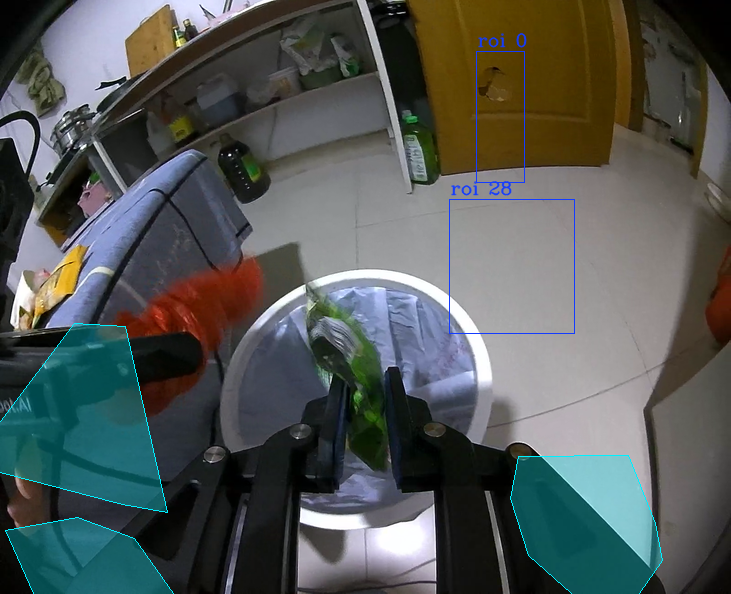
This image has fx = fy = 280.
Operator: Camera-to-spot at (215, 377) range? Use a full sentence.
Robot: Relative to the camera, the spot at (215, 377) sits at a depth of 10.7 inches.
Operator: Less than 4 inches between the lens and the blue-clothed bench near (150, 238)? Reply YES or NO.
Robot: NO
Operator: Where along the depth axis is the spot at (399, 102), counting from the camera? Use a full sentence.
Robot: The image puts the spot at (399, 102) at a depth of 29.2 inches.
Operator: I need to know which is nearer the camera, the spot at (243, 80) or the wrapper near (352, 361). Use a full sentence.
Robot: From the camera's viewpoint, the closer of the spot at (243, 80) and the wrapper near (352, 361) is the wrapper near (352, 361).
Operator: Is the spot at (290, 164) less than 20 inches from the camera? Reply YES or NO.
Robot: NO
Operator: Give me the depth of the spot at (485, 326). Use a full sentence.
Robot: The range from the camera to the spot at (485, 326) is 20.0 inches.
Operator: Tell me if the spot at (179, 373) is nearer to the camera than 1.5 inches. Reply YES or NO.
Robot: NO
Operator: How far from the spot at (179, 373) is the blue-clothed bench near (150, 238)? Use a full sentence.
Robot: The spot at (179, 373) lies at a distance from the blue-clothed bench near (150, 238) of about 9.1 inches.
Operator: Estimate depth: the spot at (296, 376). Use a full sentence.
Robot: In camera coordinates, the spot at (296, 376) has a depth of 12.6 inches.
